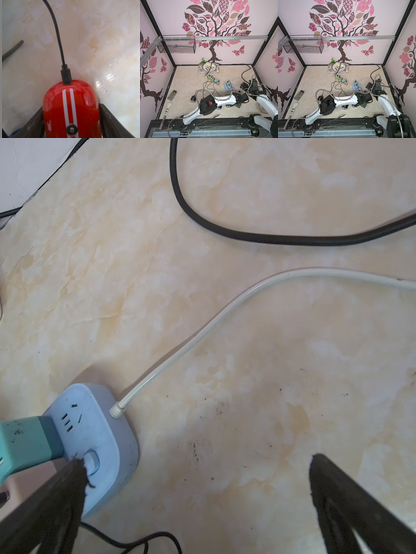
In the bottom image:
Can you estimate how far the teal charger seen at (22, 448) is from the blue power cube seen at (97, 443)?
A: 0.055 m
B: 0.103 m

A

Can you estimate how far the surface at (4, 164) is from the surface at (179, 389)?
A: 0.815 m
B: 0.248 m
C: 0.450 m
D: 1.477 m

C

Can you estimate how far the surface at (285, 260) is from the surface at (66, 230)?
A: 0.149 m
B: 0.610 m
C: 0.301 m
D: 1.235 m

C

Can you estimate how far the surface at (349, 382) is from the surface at (53, 278)?
A: 0.103 m
B: 0.191 m
C: 0.357 m

C

Please report the distance between the lens and the surface at (37, 266).
A: 0.175 m
B: 0.322 m
C: 0.096 m

B

Could you estimate how much farther the surface at (4, 164) is from the camera than the surface at (285, 260)?
A: 0.148 m
B: 0.696 m
C: 0.247 m
D: 0.415 m

A

Which is the closer of the two, the surface at (66, 230) or the teal charger seen at (22, 448)?
A: the surface at (66, 230)
B: the teal charger seen at (22, 448)

B

Work out how far the blue power cube seen at (97, 443) is from the camera's viewpoint.
A: 0.073 m
B: 0.120 m
C: 0.200 m

C

